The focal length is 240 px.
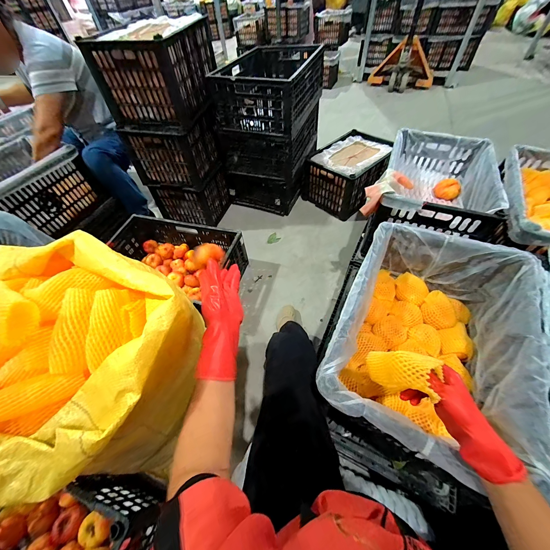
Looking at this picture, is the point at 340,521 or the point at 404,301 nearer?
the point at 340,521

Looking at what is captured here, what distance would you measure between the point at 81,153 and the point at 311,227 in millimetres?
1273

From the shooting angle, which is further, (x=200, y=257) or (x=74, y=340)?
(x=200, y=257)

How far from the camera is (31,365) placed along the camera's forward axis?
368mm

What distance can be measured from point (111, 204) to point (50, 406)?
1.379 meters

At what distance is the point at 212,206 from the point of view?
4.830 ft

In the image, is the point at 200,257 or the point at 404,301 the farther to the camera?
the point at 404,301

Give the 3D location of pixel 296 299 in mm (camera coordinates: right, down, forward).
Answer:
(105, 120, 1158)

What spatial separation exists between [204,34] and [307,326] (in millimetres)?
1442

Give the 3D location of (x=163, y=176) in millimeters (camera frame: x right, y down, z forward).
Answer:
(-610, -536, 1302)

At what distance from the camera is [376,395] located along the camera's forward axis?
1.895ft

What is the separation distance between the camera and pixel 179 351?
0.419m

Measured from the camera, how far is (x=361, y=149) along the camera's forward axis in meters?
1.407

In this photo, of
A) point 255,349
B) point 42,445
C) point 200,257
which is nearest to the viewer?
point 42,445

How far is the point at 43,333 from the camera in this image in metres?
0.377

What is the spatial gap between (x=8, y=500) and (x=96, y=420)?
0.120 m

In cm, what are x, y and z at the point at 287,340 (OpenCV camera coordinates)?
(3.3, 17.3, 63.3)

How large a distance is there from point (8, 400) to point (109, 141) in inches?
56.50

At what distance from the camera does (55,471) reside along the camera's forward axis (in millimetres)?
295

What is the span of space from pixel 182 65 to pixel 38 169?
826 mm

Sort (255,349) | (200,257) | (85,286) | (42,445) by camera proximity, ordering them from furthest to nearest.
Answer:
1. (255,349)
2. (200,257)
3. (85,286)
4. (42,445)

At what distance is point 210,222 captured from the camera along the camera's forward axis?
1486 mm

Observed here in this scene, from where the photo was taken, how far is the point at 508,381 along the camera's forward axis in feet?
1.447
